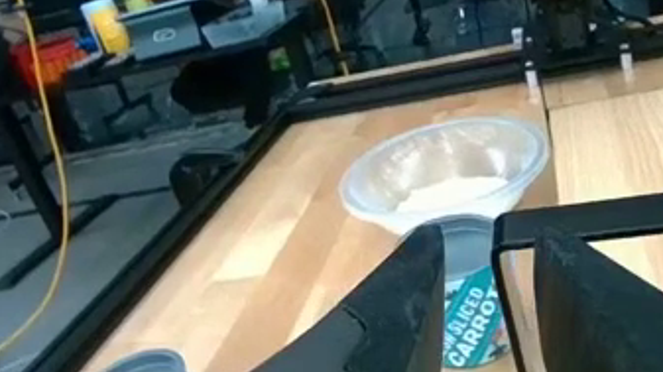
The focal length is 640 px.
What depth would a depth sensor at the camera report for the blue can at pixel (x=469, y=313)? 0.37 m
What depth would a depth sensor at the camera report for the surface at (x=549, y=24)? 0.69 m
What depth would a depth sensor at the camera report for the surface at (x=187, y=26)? 2.12 m
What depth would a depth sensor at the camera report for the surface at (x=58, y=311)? 2.54 m
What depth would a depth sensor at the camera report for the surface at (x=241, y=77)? 2.66 m
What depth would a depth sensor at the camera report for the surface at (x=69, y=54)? 2.34 m
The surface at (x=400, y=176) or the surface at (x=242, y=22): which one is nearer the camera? The surface at (x=400, y=176)
